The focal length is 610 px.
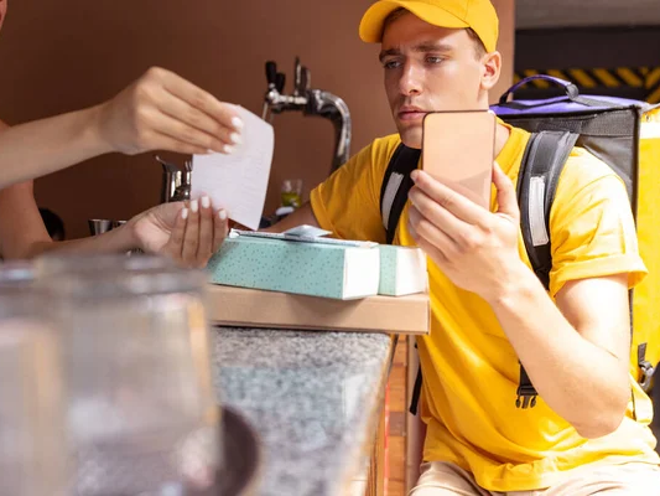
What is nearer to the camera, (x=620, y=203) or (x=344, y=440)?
(x=344, y=440)

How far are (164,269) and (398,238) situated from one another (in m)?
0.91

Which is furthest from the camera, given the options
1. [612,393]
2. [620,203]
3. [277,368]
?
[620,203]

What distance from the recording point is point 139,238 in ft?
3.55

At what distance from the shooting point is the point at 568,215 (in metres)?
1.02

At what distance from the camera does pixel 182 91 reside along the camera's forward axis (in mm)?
719

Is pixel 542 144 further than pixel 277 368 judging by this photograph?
Yes

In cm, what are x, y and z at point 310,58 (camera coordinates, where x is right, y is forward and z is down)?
(-8, 236, -73)

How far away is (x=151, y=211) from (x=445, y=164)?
0.55m

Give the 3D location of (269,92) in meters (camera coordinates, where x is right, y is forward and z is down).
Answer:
(-0.19, 1.91, -0.49)

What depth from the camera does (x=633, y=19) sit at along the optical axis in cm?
431

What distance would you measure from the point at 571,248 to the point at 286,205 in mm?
1318

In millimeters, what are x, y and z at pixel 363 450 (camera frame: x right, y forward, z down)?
(28, 512, 170)

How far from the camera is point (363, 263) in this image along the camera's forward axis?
0.84 metres

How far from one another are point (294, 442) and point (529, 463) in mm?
711

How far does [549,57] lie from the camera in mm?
4821

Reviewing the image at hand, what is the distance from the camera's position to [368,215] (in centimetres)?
138

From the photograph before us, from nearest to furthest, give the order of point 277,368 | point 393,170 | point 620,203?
point 277,368, point 620,203, point 393,170

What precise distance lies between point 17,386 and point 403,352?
1.20 metres

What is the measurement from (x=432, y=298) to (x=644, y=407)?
1.42ft

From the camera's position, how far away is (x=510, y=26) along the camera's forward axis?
7.29ft

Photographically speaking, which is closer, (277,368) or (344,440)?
(344,440)

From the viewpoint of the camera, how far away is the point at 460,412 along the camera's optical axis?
3.60 feet
